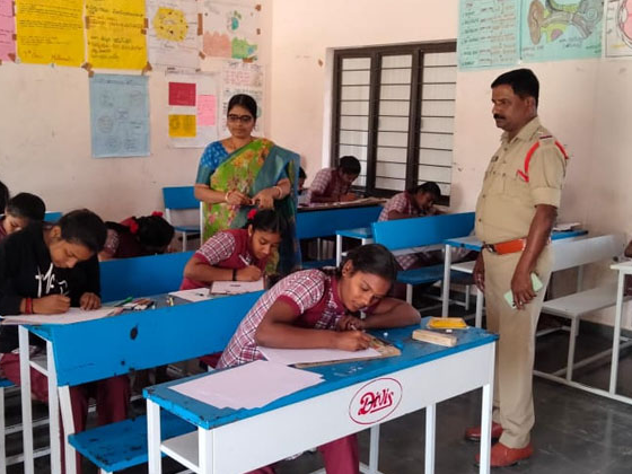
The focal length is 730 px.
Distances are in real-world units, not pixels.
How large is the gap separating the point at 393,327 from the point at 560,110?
125 inches

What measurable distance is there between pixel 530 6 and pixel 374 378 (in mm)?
3854

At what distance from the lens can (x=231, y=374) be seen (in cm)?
185

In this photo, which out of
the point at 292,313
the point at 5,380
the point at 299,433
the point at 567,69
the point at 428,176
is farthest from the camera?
the point at 428,176

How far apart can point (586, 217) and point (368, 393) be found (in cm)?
344

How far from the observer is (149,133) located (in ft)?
20.1

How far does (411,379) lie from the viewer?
2024 millimetres

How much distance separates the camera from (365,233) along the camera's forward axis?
467 centimetres

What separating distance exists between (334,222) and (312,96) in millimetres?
1976

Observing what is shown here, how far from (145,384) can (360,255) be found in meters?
1.85

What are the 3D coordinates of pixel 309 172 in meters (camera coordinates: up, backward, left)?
(0.61, -6.85, 0.06)

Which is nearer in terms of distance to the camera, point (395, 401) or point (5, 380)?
point (395, 401)

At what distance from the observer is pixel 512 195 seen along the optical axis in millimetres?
2796

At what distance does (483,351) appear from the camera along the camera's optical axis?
2.23 m

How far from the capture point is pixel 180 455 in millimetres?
1754

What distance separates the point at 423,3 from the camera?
5649 mm

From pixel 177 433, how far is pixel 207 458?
660 millimetres

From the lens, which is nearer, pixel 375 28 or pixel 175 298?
pixel 175 298

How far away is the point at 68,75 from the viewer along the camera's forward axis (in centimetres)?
556

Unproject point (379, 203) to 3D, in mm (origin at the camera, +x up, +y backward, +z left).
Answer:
(260, -5648, -498)

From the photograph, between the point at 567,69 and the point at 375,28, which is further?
the point at 375,28

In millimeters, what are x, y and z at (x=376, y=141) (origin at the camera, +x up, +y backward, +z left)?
(839, -6370, -531)

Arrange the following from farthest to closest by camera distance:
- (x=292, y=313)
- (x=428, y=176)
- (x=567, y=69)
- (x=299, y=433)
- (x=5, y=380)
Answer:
(x=428, y=176)
(x=567, y=69)
(x=5, y=380)
(x=292, y=313)
(x=299, y=433)
